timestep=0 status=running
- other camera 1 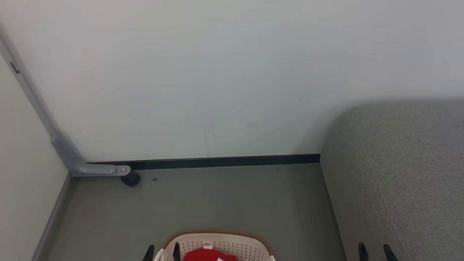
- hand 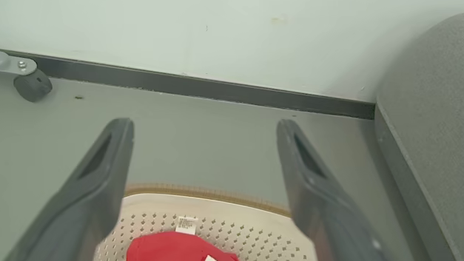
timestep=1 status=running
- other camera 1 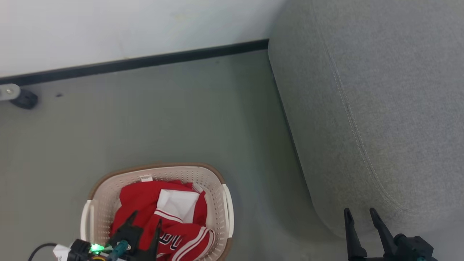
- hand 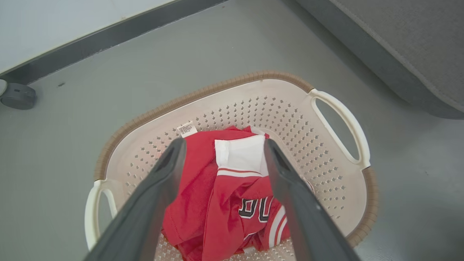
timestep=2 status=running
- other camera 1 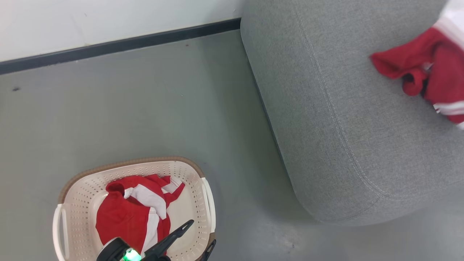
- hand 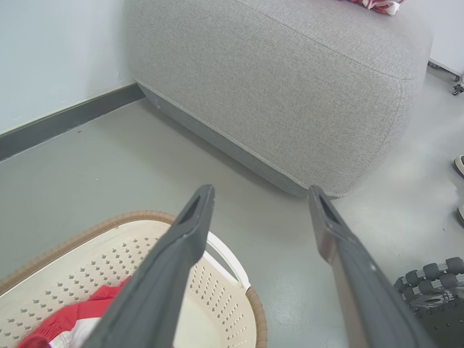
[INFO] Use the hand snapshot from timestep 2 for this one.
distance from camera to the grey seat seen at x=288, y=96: 34 centimeters
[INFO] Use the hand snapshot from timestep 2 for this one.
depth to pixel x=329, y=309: 37 centimeters
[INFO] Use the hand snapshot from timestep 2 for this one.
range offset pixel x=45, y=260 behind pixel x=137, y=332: 18 centimeters
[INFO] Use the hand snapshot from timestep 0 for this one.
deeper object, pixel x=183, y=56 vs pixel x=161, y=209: Pixel x=183, y=56
